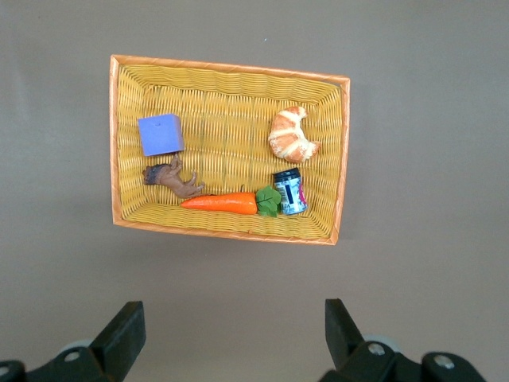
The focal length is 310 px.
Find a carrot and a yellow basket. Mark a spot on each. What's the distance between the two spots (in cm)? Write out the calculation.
Carrot: at (237, 202), depth ≈ 55.1 cm
Yellow basket: at (227, 103), depth ≈ 55.2 cm
Difference in the image plane ≈ 17.8 cm
Depth difference = 55.2 - 55.1 = 0.1 cm
Straight-line distance = sqrt(difference in the image plane^2 + depth difference^2) = sqrt(17.8^2 + 0.1^2) = 17.8 cm
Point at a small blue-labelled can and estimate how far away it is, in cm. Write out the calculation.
Pixel: (287, 181)
Edge pixels: (285, 170), (296, 213)
Size in pixels = sqrt((296 - 285)^2 + (213 - 170)^2) = 44 px
Physical size ≈ 7.8 cm
Depth = focal length * physical size / size in pixels = 310 * 7.8 / 44 = 55.0 cm
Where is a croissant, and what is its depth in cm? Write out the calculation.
Pixel: (289, 142)
Edge pixels: (280, 112), (303, 161)
Size in pixels = sqrt((303 - 280)^2 + (161 - 112)^2) = 54 px
Physical size ≈ 9.4 cm
Depth = focal length * physical size / size in pixels = 310 * 9.4 / 54 = 54.0 cm
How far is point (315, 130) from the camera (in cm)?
55.3
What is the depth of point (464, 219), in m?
0.586
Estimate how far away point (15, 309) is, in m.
0.592
